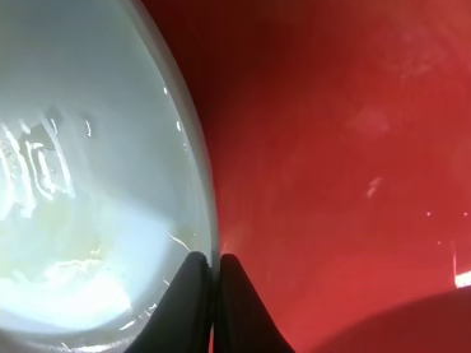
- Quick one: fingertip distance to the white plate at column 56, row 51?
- 64 mm
